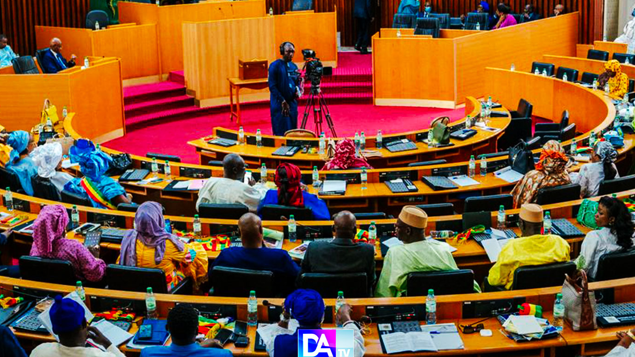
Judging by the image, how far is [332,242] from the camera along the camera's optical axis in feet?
19.5

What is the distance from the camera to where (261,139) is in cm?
997

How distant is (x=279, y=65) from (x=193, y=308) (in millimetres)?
7370

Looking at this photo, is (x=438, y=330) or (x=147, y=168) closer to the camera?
(x=438, y=330)

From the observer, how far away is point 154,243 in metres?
6.07

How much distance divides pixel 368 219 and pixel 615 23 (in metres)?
11.9

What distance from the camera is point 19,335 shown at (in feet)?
17.3

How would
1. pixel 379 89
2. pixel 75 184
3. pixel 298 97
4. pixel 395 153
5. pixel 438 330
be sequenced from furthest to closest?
pixel 379 89 → pixel 298 97 → pixel 395 153 → pixel 75 184 → pixel 438 330

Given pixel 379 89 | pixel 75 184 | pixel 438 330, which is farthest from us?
pixel 379 89

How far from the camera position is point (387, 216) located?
854 cm

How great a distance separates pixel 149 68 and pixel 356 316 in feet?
35.4

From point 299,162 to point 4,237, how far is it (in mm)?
3613

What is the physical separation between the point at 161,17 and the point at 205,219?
8.96 m

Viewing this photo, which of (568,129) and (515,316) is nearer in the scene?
(515,316)

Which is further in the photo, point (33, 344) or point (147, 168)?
point (147, 168)

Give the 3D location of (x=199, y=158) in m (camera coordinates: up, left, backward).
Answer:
(0.25, 1.52, -11.70)

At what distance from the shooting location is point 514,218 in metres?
7.06

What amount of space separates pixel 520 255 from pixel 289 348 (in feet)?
6.25

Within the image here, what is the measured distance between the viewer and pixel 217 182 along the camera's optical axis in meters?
7.67

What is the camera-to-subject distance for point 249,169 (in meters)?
9.58

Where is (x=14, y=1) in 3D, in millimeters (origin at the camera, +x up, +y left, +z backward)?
(3229, 5517, -16355)

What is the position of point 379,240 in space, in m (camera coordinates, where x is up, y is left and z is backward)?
(-0.46, -0.47, -6.89)

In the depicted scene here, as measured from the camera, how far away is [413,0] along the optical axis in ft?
53.6
